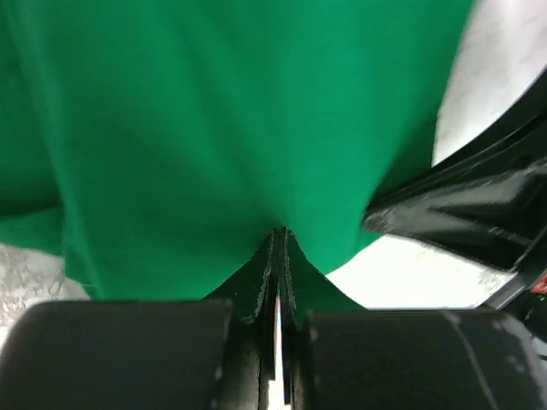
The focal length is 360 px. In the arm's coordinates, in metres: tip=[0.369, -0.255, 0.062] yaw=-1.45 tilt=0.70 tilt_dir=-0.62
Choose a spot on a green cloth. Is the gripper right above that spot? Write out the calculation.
Green cloth: pixel (177, 116)
Spot straight below the gripper: (241, 205)
Error right in the image ≈ -0.027 m
Error up in the image ≈ 0.048 m
Image right, in the arm's axes = (cos(yaw), sin(yaw)) = (cos(-1.45), sin(-1.45)) = (0.121, -0.993)
Image up, in the arm's axes = (-sin(yaw), cos(yaw)) = (0.993, 0.121)
Move = error right * image right + error up * image up = -0.027 * (0.121, -0.993) + 0.048 * (0.993, 0.121) = (0.044, 0.033) m
Goal = tip + move = (0.369, -0.255) + (0.044, 0.033) = (0.413, -0.222) m
Length of the move = sqrt(0.044^2 + 0.033^2) = 0.055 m
Lined up (within 0.02 m)? 0.055 >= 0.02, so no
